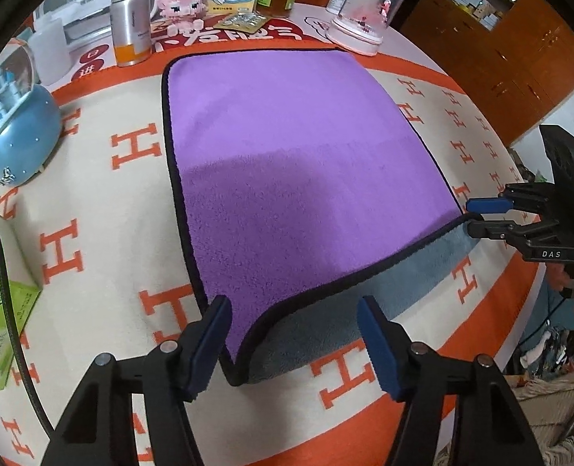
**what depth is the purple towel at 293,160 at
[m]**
Around 0.199 meters.

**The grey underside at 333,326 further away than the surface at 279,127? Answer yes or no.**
No.

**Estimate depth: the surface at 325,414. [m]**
Around 0.135 meters.

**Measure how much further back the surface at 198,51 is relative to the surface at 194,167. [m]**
Around 0.069 meters.

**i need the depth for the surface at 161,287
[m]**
Around 0.143 meters.

